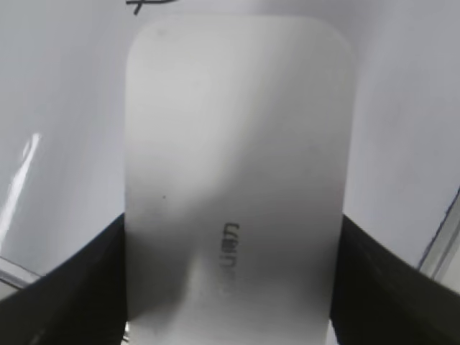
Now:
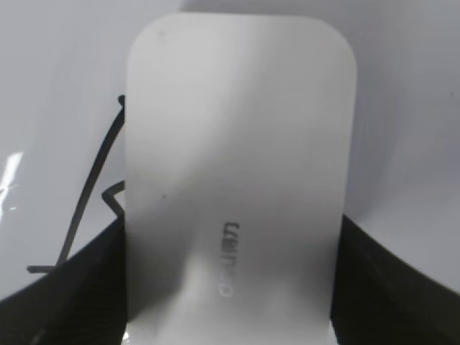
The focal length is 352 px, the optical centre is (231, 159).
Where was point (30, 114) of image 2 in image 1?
out of view
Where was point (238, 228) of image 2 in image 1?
moved
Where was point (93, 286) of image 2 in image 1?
on the gripper
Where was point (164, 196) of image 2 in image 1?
moved
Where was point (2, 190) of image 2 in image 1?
out of view
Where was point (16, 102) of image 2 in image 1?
out of view
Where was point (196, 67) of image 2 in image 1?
out of view
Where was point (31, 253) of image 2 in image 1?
[124, 12]
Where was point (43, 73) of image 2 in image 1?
out of view
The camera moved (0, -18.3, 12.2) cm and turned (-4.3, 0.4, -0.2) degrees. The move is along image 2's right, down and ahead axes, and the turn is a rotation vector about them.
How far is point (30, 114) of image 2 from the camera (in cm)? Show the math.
Same point in image 1: out of view, so can't triangulate
Depth by eye ≈ 14.9 cm
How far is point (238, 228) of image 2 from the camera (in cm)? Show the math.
Same point in image 1: it moved, so can't triangulate
Depth by eye ≈ 9.6 cm
